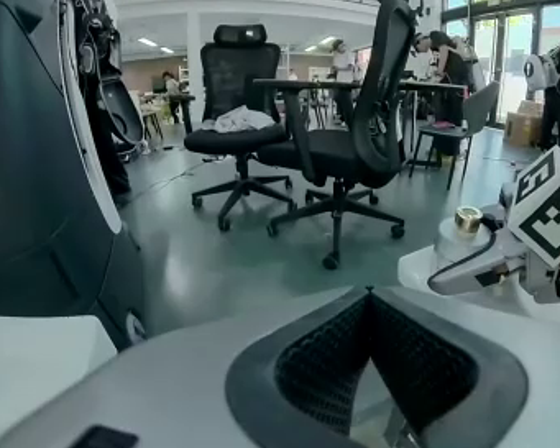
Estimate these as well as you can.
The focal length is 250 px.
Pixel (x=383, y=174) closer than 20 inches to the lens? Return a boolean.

false

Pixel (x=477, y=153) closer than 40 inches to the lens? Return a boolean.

false

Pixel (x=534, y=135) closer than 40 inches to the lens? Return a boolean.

false

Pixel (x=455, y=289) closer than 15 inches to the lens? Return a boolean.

true

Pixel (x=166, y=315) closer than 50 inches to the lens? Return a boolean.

true

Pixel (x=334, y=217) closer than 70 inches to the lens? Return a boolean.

true

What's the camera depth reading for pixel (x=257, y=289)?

about 38.9 inches

